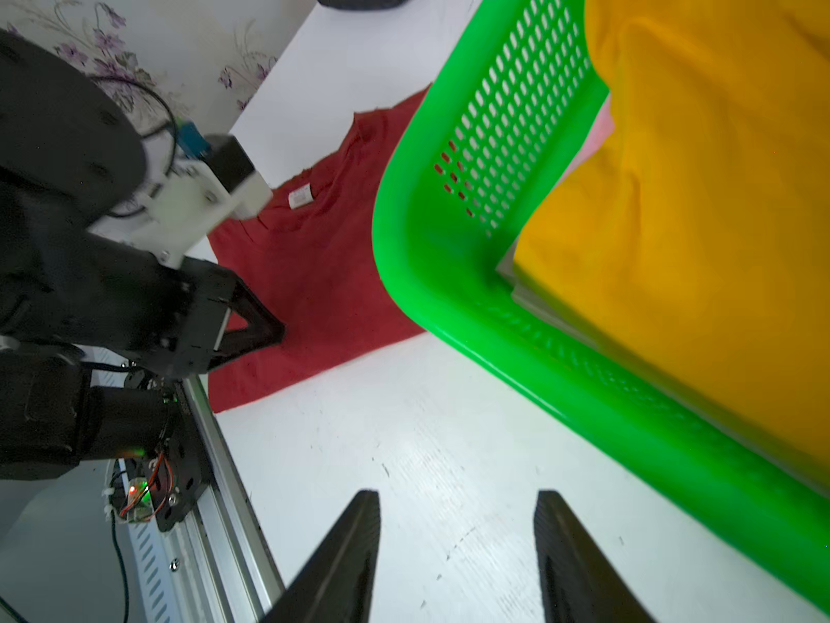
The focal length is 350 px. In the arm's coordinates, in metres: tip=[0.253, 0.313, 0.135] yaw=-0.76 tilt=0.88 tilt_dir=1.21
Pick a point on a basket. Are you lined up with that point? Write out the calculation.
Basket: pixel (433, 244)
Going straight down, the gripper lands at: (541, 471)
Error right in the image ≈ -0.037 m
Error up in the image ≈ 0.112 m
Image right, in the arm's axes = (cos(yaw), sin(yaw)) = (cos(-0.76), sin(-0.76)) = (0.725, -0.689)
Image up, in the arm's axes = (-sin(yaw), cos(yaw)) = (0.689, 0.725)
Move = error right × image right + error up × image up = -0.037 × (0.725, -0.689) + 0.112 × (0.689, 0.725) = (0.050, 0.107) m
Target = tip + move = (0.253, 0.313) + (0.050, 0.107) = (0.303, 0.420) m
Length of the move = √(0.050² + 0.107²) = 0.118 m
Lined up (within 0.02 m)? 0.118 ≥ 0.02, so no
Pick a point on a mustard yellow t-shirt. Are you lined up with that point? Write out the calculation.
Mustard yellow t-shirt: pixel (756, 217)
Going straight down, the gripper lands at: (541, 471)
Error right in the image ≈ 0.104 m
Error up in the image ≈ 0.096 m
Image right, in the arm's axes = (cos(yaw), sin(yaw)) = (cos(-0.76), sin(-0.76)) = (0.725, -0.689)
Image up, in the arm's axes = (-sin(yaw), cos(yaw)) = (0.689, 0.725)
Move = error right × image right + error up × image up = 0.104 × (0.725, -0.689) + 0.096 × (0.689, 0.725) = (0.142, -0.002) m
Target = tip + move = (0.253, 0.313) + (0.142, -0.002) = (0.395, 0.311) m
Length of the move = √(0.142² + (-0.002)²) = 0.142 m
Lined up (within 0.02 m)? 0.142 ≥ 0.02, so no
